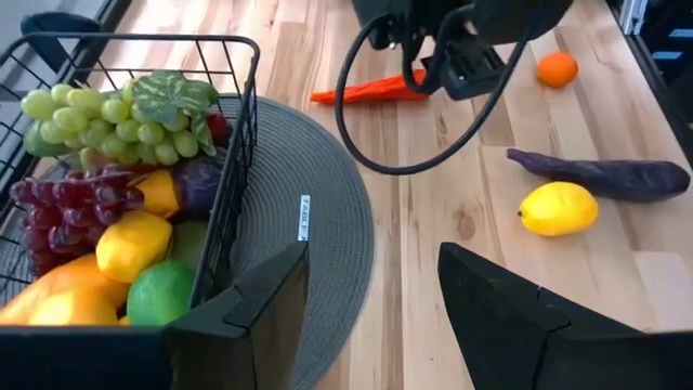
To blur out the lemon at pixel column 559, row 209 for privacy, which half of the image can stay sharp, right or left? Left
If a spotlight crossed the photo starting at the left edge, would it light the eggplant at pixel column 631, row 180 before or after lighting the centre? After
